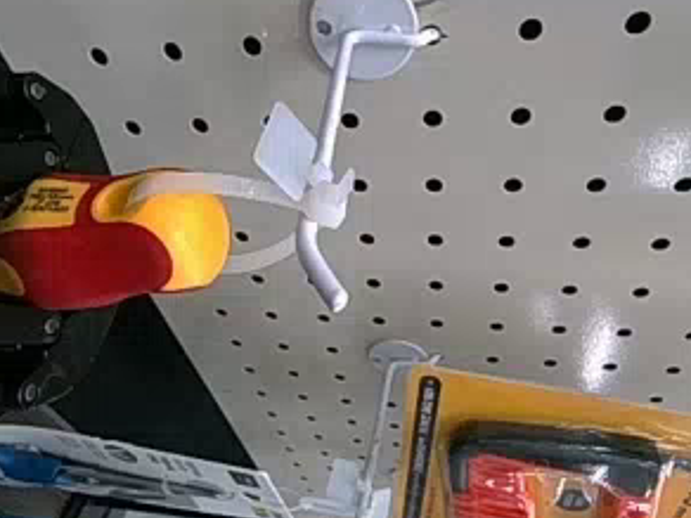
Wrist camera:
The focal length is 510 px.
### From this vantage point, how far off is the surface at (x=363, y=412)?
About 0.34 meters.

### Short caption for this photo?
Tools hanging on a pegboard display

### Depth to the pegboard near (x=483, y=72), please.
I'd say 0.16 meters.

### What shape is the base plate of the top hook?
It is a round, flat disc.

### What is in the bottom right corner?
It is a yellow package with a red and black item inside.

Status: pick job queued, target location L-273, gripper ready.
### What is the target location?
L-273

### does the hook near (x=332, y=114) sit further than 0.07 meters away from the lens
True or false?
True.

